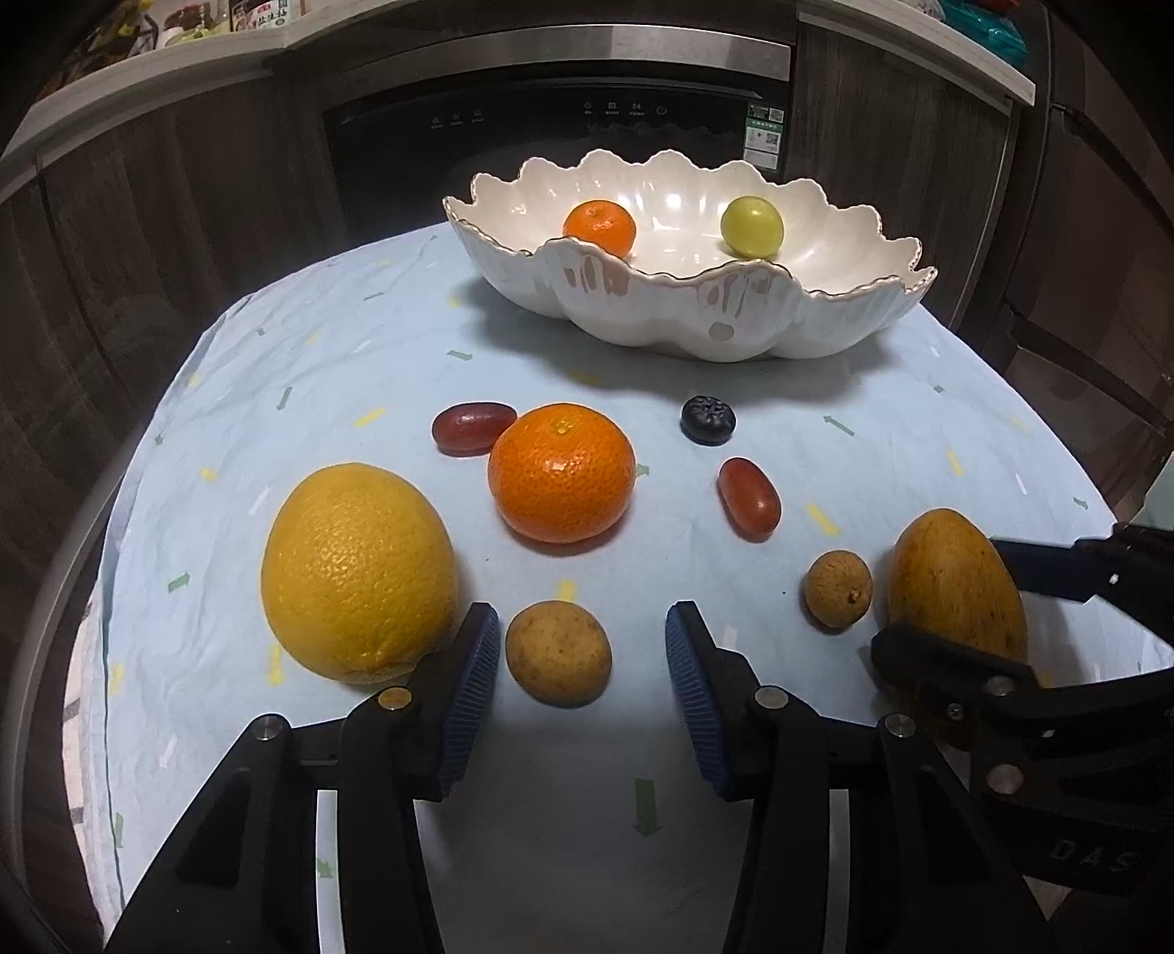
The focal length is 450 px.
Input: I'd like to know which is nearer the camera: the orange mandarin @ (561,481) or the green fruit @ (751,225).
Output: The orange mandarin.
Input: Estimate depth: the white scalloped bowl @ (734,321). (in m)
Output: 0.149 metres.
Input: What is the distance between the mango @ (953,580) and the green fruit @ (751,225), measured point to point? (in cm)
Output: 26.9 centimetres.
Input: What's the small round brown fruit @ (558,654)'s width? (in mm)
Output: 25 millimetres.
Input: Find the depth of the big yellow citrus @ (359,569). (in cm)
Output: 8.7 centimetres.
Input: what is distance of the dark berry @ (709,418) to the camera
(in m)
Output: 0.167 metres.
